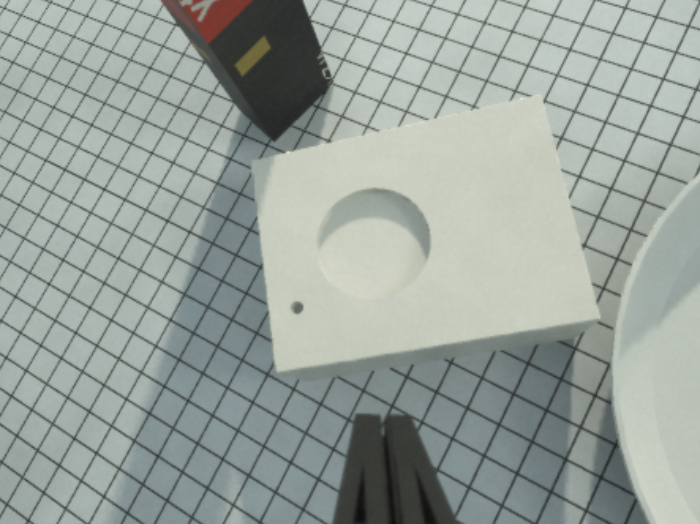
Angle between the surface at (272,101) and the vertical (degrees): 0
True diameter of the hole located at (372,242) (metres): 0.04
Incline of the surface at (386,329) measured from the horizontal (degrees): 0
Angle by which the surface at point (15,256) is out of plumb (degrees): 90
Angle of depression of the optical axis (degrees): 73
